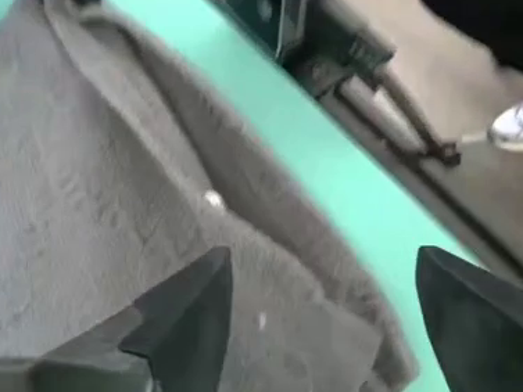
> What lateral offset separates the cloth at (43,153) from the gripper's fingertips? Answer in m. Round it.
0.11 metres left
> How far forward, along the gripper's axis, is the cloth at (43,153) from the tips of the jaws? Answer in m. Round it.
0.09 metres
